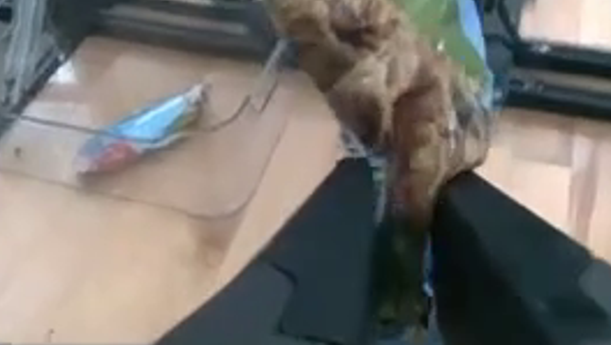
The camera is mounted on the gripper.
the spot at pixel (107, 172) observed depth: 24 inches
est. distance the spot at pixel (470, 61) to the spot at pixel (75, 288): 19 inches
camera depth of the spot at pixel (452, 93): 4 inches
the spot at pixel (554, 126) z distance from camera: 25 inches
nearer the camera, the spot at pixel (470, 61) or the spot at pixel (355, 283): The spot at pixel (355, 283)
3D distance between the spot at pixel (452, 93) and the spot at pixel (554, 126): 22 inches
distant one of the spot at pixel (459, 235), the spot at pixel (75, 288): The spot at pixel (75, 288)
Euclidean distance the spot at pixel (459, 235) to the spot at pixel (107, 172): 22 inches
